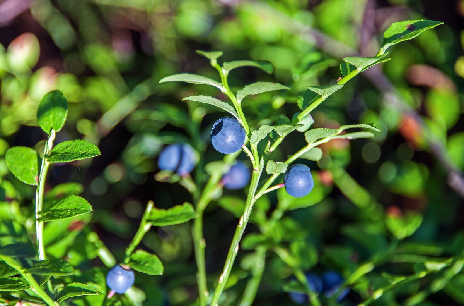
proximity winner the green stem at (41, 194) vs pixel (195, 155): green stem at (41, 194)
the dark blue berry at (227, 135) distance to camera (millimetres): 131
depth order the green leaf at (192, 80) vs pixel (56, 250) - farther: pixel (56, 250)
pixel (137, 262) depth (from camera) (millimetres): 146
pixel (378, 239) distance from viewpoint (millimetres): 190
the green leaf at (192, 80) distance from the dark blue berry at (227, 135) (millimetres): 15
